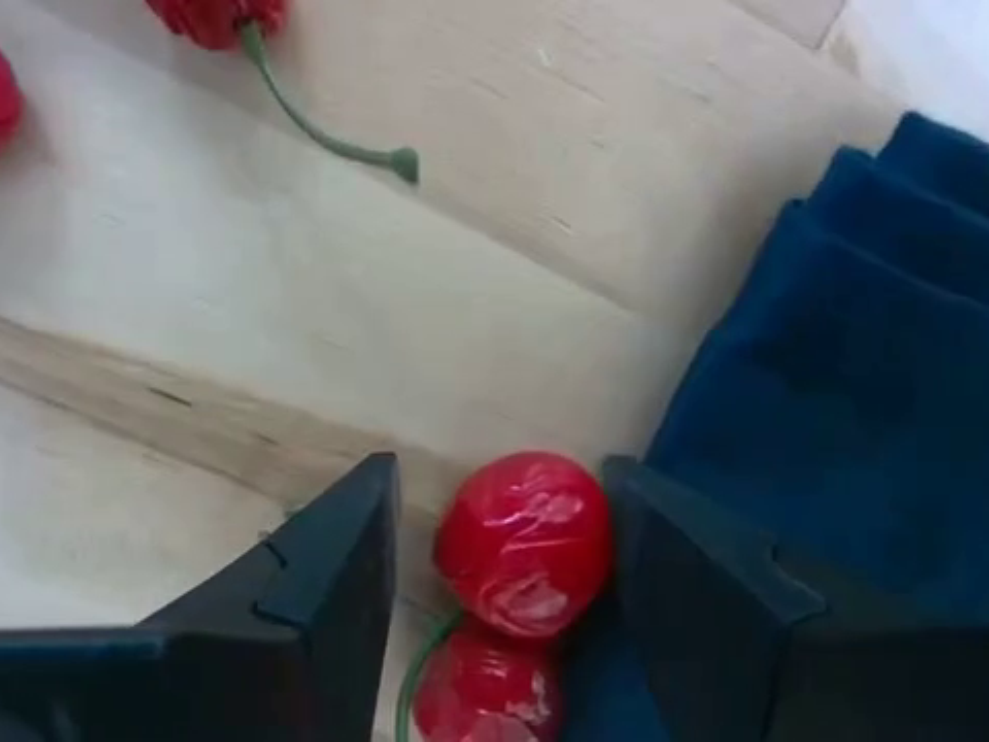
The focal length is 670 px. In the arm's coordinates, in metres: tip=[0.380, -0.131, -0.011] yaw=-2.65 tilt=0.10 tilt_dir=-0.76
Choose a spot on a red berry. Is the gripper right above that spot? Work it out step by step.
Red berry: at (522, 541)
Spot straight below the gripper: (517, 481)
Offset right in the image ≈ 0.000 m
Offset up in the image ≈ -0.001 m
Image right, in the arm's axes = (cos(yaw), sin(yaw)) = (cos(-2.65), sin(-2.65)) = (-0.882, -0.472)
Image up, in the arm's axes = (-sin(yaw), cos(yaw)) = (0.472, -0.882)
Move = offset right × image right + offset up × image up = 0.000 × (-0.882, -0.472) + (-0.001) × (0.472, -0.882) = (0.000, 0.001) m
Target = tip + move = (0.380, -0.131) + (0.000, 0.001) = (0.380, -0.130) m
Length of the move = √(0.000² + 0.001²) = 0.001 m
Lined up (within 0.02 m)? 0.001 < 0.02, so yes
